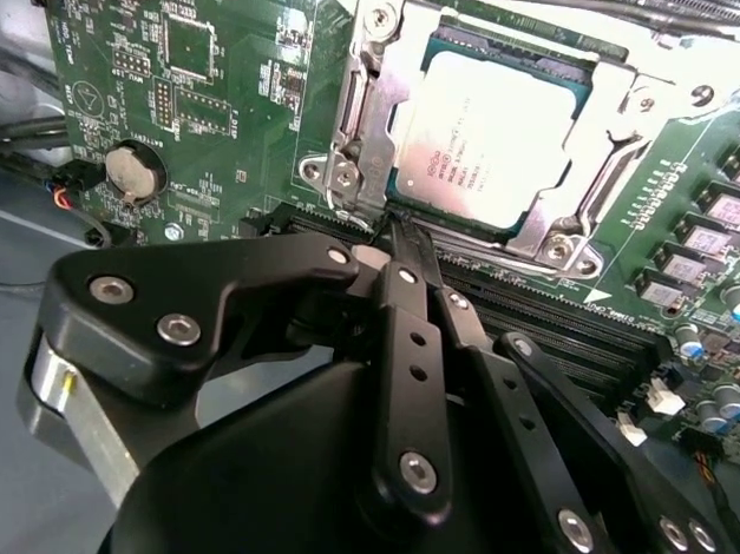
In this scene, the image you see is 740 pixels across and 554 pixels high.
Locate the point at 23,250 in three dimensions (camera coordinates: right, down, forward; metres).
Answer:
(-0.141, -0.011, 0.187)

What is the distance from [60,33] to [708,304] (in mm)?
228

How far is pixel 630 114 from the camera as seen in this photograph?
0.117 meters

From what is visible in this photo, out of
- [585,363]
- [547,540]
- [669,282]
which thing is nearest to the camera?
[547,540]

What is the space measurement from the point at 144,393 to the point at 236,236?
0.390 feet

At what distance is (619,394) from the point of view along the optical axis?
0.545 ft

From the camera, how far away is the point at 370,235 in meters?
0.164

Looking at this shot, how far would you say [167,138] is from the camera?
0.164 meters

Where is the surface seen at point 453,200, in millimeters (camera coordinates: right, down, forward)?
(25, -23, 141)

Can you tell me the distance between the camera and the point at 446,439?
74mm

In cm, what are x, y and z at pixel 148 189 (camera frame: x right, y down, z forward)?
(-8.2, -3.3, 17.2)

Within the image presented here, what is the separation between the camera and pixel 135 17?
0.142 m

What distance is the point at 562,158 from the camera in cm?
12.7

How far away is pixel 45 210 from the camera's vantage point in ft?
0.676

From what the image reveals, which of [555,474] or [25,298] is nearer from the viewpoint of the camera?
[555,474]

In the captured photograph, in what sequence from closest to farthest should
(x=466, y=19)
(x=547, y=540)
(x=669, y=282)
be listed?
(x=547, y=540) → (x=466, y=19) → (x=669, y=282)

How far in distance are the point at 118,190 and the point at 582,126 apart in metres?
0.161

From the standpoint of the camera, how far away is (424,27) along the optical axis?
0.117 metres

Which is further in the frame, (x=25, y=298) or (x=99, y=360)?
(x=25, y=298)

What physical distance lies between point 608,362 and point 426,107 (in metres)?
0.110

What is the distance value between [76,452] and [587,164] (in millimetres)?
133

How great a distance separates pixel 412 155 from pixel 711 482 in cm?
15.9

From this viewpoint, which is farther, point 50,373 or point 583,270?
point 583,270
